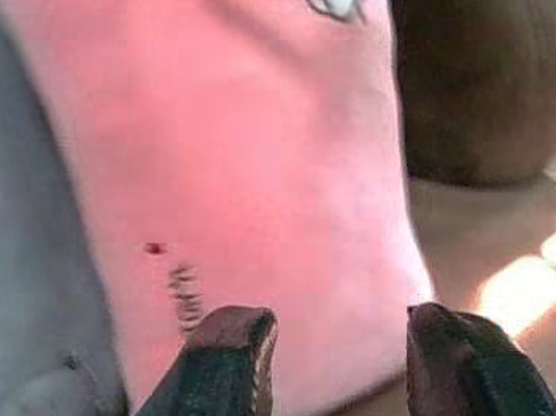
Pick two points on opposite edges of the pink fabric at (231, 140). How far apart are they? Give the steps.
Actual size ~ 21.3 cm
Endpoints: (68, 165), (398, 115)
Apparent size = sqrt((398 - 68)**2 + (165 - 115)**2) = 334 px
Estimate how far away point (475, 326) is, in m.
0.087
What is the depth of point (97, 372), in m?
0.450
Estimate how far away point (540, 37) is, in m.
0.609
